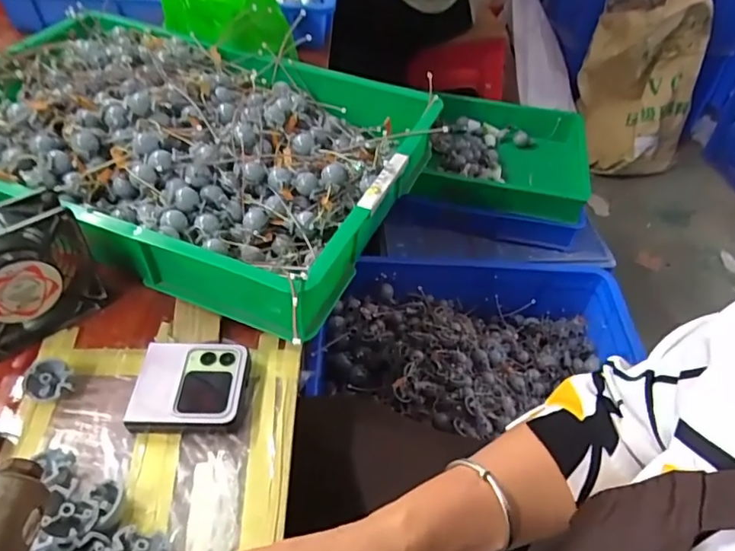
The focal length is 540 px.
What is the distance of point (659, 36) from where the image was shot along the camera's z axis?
7.822ft

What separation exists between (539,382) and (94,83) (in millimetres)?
867

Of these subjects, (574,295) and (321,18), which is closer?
(321,18)

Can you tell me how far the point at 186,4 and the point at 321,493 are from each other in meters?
0.745

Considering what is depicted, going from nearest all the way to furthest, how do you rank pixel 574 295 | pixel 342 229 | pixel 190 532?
pixel 190 532 → pixel 342 229 → pixel 574 295

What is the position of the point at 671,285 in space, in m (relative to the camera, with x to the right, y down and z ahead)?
(0.988, 0.031, 1.753)

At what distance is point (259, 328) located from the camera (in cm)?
49.6

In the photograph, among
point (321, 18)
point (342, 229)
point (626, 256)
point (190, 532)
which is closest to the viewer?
point (190, 532)

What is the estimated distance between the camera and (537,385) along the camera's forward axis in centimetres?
99.5

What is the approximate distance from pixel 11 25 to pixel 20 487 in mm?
1226

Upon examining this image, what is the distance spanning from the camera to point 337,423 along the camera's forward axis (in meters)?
0.509

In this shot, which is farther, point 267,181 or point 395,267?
point 395,267

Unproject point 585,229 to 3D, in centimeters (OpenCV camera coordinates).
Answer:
(51.4, -10.9, 127.0)

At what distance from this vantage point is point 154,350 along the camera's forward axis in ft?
1.524

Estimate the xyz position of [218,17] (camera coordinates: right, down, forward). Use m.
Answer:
(-0.227, -0.394, 0.816)

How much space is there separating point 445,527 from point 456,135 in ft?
4.400

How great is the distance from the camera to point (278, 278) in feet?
1.430

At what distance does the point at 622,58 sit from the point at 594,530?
2583mm

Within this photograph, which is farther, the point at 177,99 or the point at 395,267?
the point at 395,267

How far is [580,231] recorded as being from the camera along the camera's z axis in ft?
4.163

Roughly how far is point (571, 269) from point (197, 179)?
0.876 m

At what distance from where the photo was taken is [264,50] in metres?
0.777

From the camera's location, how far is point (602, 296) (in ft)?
3.771
